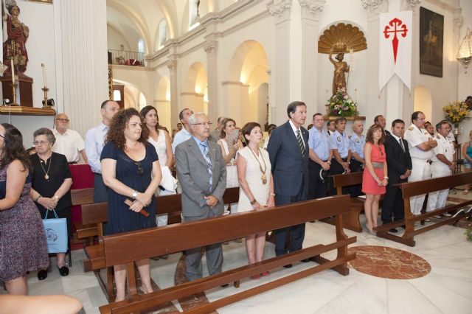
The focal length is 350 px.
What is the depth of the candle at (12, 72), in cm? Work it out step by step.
Edges: (11, 56), (13, 84)
True span ≈ 37.2 cm
Span in the image = √((13 − 11)² + (84 − 56)²) = 28 px
Depth = focal length × true span / span in the image = 350 × 37.2 / 28 = 465.0 cm
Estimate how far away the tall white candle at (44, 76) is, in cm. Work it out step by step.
Edges: (42, 63), (45, 87)
True span ≈ 37.4 cm
Span in the image = √((45 − 42)² + (87 − 63)²) = 24 px
Depth = focal length × true span / span in the image = 350 × 37.4 / 24 = 545.4 cm
